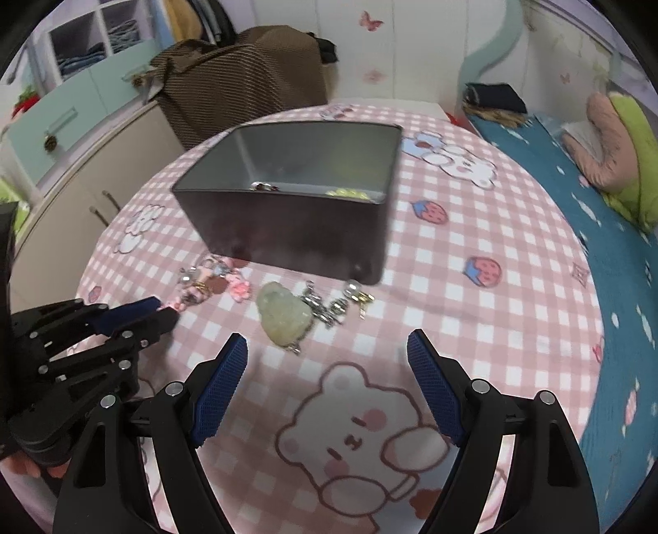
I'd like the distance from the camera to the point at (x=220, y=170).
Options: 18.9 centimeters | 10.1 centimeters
18.9 centimeters
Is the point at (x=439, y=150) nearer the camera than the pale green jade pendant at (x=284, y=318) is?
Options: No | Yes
No
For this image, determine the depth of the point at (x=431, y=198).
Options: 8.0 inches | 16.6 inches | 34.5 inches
8.0 inches
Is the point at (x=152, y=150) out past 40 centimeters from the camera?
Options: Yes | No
Yes
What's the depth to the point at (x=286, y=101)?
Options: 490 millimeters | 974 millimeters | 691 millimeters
691 millimeters
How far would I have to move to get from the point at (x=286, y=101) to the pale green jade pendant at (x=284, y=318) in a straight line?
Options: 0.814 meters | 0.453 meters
0.814 meters
